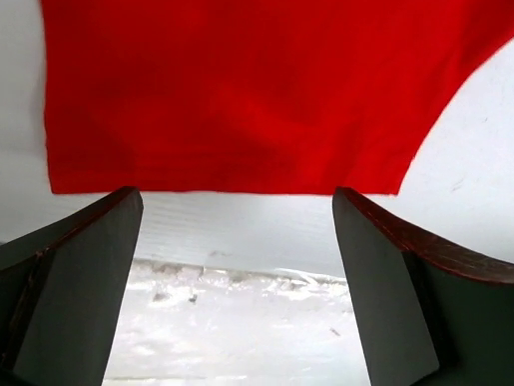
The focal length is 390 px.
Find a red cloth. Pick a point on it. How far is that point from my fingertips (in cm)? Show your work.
Where the fingertips would meet: pixel (234, 194), depth ≈ 14.9 cm
Red cloth: pixel (251, 48), depth ≈ 13.7 cm
Ahead = object depth - fingertip depth = 13.7 - 14.9 = -1.2 cm
Right of the fingertips ≈ 0.6 cm
Down from the fingertips ≈ -5.2 cm
Straight-line distance = sqrt(ahead^2 + right^2 + down^2) = sqrt((-1.2)^2 + 0.6^2 + (-5.2)^2) = 5.4 cm
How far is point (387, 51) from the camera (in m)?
0.152
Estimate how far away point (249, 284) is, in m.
0.235
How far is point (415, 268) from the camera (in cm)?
7.7
